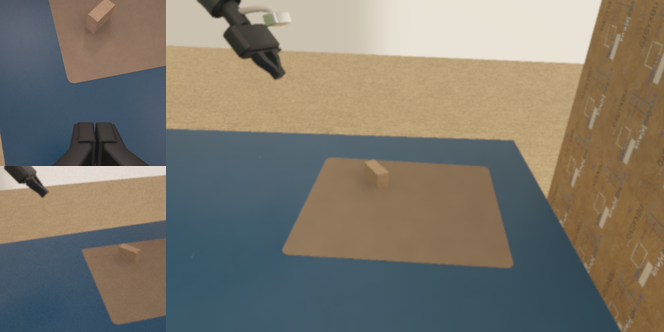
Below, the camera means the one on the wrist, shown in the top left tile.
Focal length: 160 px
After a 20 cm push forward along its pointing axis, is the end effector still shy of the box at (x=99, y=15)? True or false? true
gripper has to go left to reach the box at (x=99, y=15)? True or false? false
